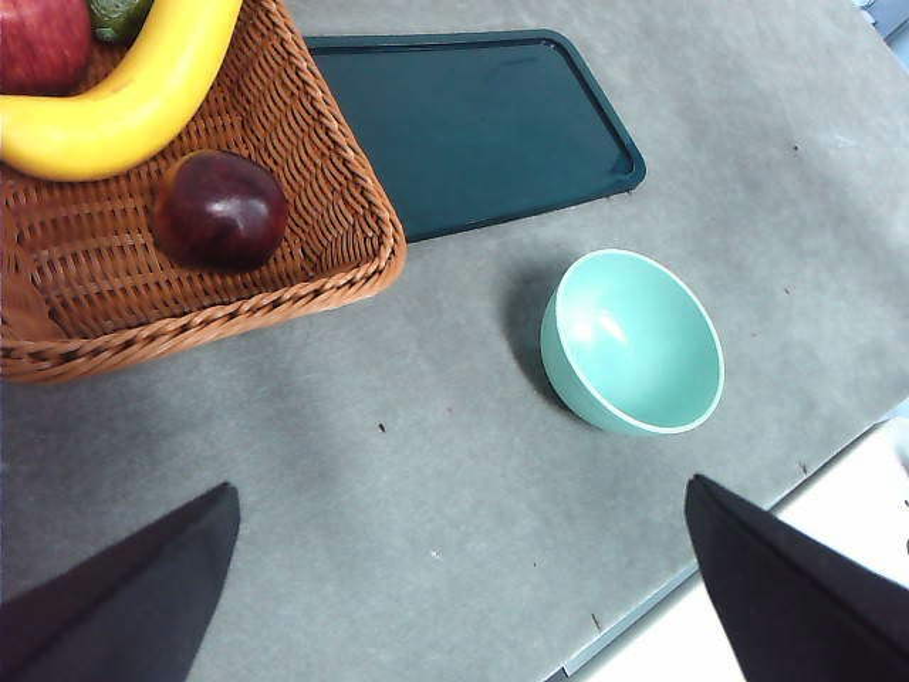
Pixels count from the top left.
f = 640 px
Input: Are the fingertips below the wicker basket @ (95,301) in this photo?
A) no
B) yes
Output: B)
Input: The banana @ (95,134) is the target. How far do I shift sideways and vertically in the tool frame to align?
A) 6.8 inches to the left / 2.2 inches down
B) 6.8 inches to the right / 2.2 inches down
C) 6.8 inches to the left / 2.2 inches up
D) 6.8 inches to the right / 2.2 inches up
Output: C)
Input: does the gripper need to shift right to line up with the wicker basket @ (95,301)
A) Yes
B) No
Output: B)
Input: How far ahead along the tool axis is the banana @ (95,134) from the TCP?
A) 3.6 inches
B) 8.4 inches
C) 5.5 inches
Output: B)
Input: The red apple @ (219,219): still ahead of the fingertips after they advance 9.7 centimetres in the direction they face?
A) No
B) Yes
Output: B)
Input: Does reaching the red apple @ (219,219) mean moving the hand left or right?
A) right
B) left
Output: B)
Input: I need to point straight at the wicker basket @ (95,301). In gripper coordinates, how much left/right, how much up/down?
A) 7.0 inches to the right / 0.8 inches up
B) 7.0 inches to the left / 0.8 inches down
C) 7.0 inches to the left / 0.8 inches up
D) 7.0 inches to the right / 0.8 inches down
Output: B)
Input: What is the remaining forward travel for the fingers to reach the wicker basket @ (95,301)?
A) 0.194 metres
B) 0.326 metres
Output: A)
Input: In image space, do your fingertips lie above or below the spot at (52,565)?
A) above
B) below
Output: A)
